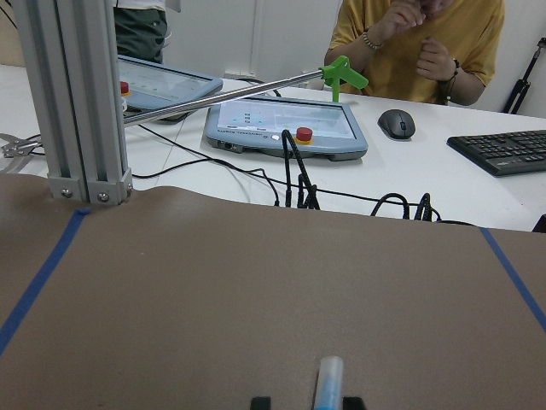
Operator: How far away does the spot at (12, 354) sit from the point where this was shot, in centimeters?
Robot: about 24.3 centimeters
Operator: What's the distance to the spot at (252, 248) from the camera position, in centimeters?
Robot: about 35.2 centimeters
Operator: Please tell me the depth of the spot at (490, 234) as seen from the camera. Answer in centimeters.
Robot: about 41.7 centimeters
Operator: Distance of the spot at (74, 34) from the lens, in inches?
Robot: about 11.4 inches
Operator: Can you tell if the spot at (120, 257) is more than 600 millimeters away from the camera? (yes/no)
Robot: no
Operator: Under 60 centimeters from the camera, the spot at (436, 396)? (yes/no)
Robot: yes
